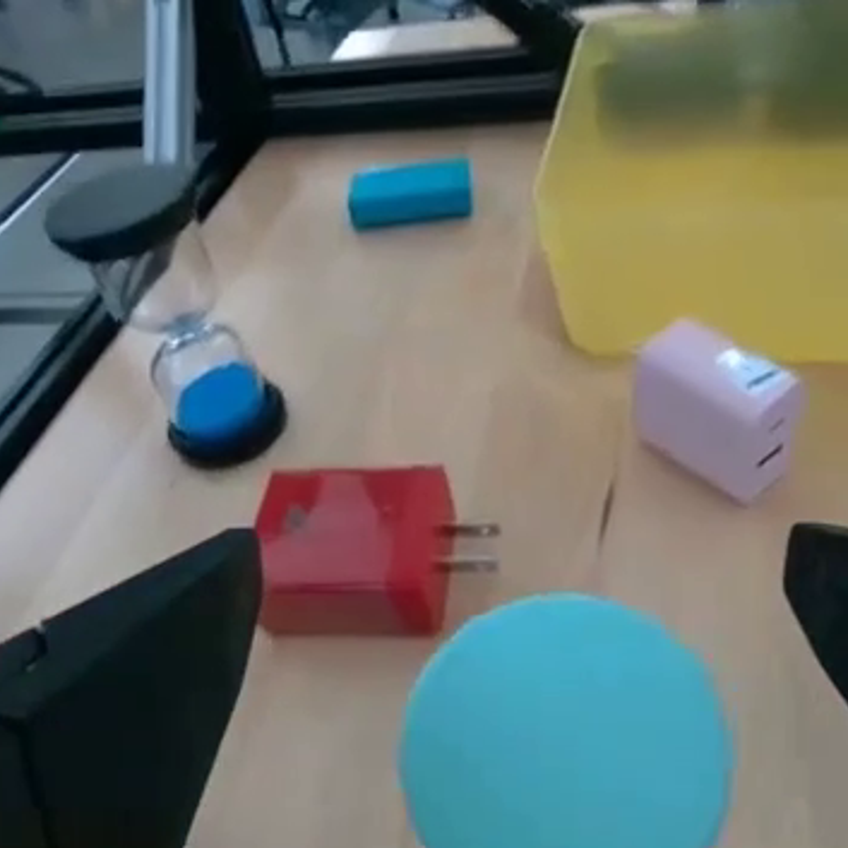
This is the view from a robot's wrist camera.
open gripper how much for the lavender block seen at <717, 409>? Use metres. Around 0.051 metres.
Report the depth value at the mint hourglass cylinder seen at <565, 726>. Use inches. Around 4.1 inches.
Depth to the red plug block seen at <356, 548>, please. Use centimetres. Around 22.0 centimetres.
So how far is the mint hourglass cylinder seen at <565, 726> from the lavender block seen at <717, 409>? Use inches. Around 5.7 inches.
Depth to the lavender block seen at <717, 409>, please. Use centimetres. Around 22.6 centimetres.
